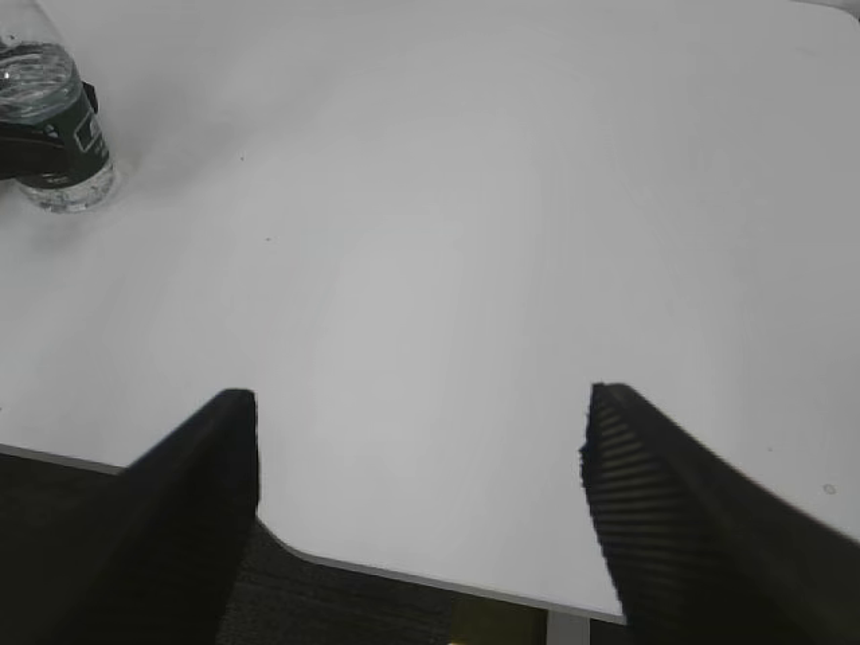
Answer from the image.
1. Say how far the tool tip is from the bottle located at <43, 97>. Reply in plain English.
36.9 centimeters.
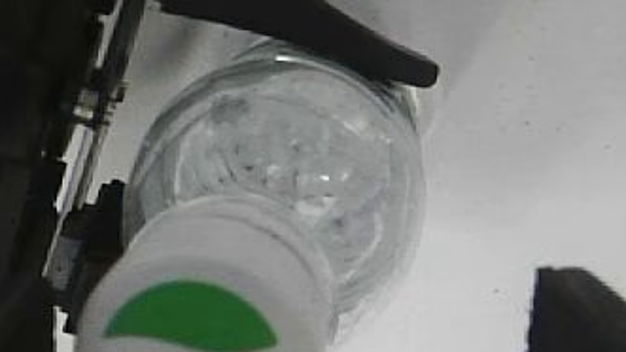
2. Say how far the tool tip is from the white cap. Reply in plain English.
1.5 centimeters.
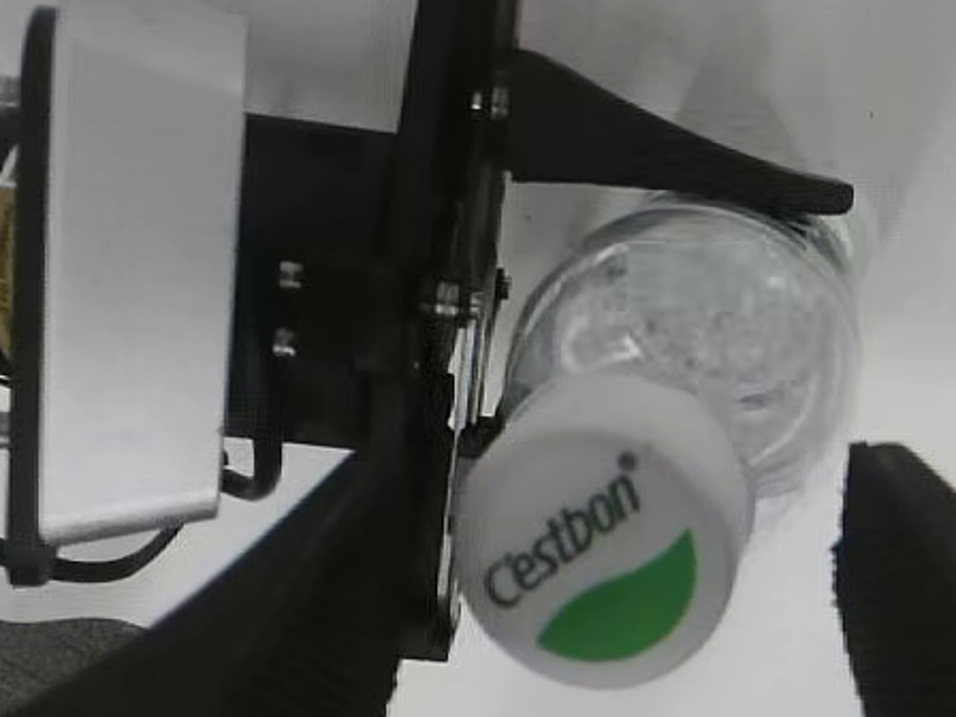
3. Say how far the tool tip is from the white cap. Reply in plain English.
1.0 centimeters.
